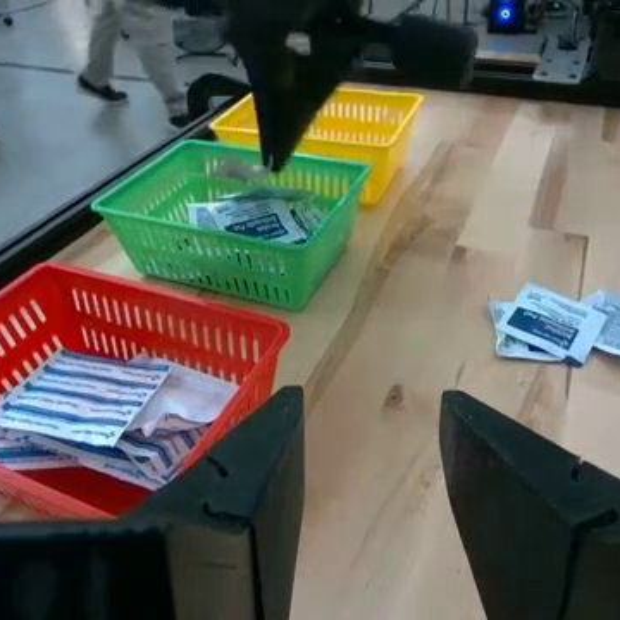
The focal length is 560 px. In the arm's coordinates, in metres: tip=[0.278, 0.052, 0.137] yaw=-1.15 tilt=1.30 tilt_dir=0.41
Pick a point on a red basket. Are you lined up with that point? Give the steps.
Red basket: at (71, 309)
Going straight down, the gripper lands: below the image
Error right in the image ≈ -0.150 m
Error up in the image ≈ 0.172 m
Image right, in the arm's axes = (cos(yaw), sin(yaw)) = (cos(-1.15), sin(-1.15)) = (0.408, -0.913)
Image up, in the arm's axes = (-sin(yaw), cos(yaw)) = (0.913, 0.408)
Move = error right · image right + error up · image up = -0.150 · (0.408, -0.913) + 0.172 · (0.913, 0.408) = (0.096, 0.207) m
Target = tip + move = (0.278, 0.052) + (0.096, 0.207) = (0.374, 0.259) m
Distance to move = √(0.096² + 0.207²) = 0.228 m
Lined up (within 0.02 m)? 0.228 ≥ 0.02, so no
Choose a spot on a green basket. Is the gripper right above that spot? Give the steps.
Green basket: at (259, 269)
Going straight down, the gripper lands: below the image
Error right in the image ≈ -0.050 m
Error up in the image ≈ 0.206 m
Image right, in the arm's axes = (cos(yaw), sin(yaw)) = (cos(-1.15), sin(-1.15)) = (0.408, -0.913)
Image up, in the arm's axes = (-sin(yaw), cos(yaw)) = (0.913, 0.408)
Move = error right · image right + error up · image up = -0.050 · (0.408, -0.913) + 0.206 · (0.913, 0.408) = (0.168, 0.130) m
Target = tip + move = (0.278, 0.052) + (0.168, 0.130) = (0.446, 0.182) m
Distance to move = √(0.168² + 0.130²) = 0.212 m
Lined up (within 0.02 m)? 0.212 ≥ 0.02, so no
